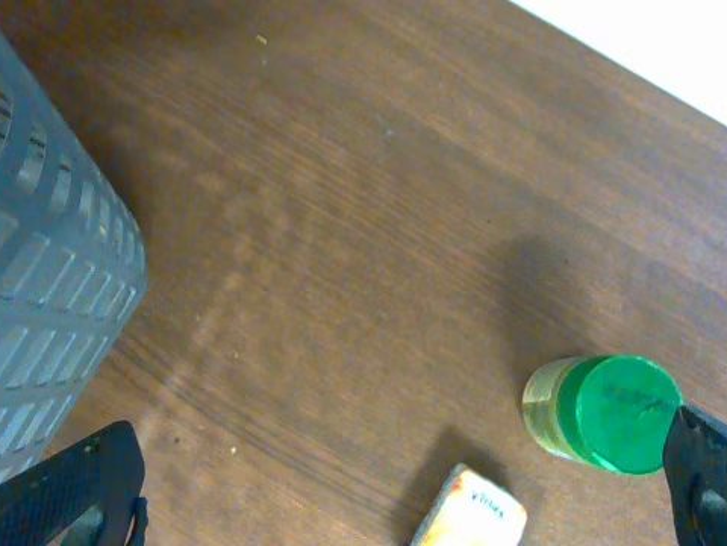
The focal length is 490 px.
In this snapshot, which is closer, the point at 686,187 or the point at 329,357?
the point at 329,357

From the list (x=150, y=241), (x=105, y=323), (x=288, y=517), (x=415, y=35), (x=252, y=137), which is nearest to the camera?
(x=105, y=323)

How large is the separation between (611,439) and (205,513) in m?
0.25

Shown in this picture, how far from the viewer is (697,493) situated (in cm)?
7.6

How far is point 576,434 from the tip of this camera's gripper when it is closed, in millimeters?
213

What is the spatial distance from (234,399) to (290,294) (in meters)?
0.08

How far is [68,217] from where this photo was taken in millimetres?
206

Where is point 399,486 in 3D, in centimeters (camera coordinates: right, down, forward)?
(2.4, 14.4, 33.0)

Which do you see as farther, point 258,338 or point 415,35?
point 415,35

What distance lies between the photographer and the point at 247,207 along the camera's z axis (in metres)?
0.37

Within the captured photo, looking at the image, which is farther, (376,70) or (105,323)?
(376,70)

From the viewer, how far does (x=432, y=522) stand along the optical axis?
0.996 ft

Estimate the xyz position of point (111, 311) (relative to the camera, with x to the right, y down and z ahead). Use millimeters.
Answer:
(-150, 23, 300)

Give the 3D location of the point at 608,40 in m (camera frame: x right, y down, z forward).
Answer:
(0.209, -0.199, 0.405)

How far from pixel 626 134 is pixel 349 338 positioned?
288mm

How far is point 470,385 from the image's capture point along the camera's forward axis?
34.8 cm

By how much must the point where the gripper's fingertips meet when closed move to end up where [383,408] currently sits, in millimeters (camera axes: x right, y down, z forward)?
(10, 60, 246)

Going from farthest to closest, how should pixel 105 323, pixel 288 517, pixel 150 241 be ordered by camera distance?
pixel 150 241 → pixel 288 517 → pixel 105 323

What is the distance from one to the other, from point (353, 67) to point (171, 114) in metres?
0.15

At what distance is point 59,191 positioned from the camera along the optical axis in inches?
7.71

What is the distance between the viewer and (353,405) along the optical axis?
34.0 centimetres

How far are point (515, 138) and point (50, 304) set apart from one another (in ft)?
1.10

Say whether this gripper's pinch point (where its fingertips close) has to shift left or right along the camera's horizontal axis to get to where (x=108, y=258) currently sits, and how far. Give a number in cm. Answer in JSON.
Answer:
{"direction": "left", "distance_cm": 13.5}

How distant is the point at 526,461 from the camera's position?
1.108 feet

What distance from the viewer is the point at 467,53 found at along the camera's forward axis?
1.341 feet

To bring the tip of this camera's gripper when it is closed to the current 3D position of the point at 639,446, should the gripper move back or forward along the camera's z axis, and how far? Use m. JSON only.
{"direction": "forward", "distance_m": 0.166}

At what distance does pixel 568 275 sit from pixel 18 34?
46.0 cm
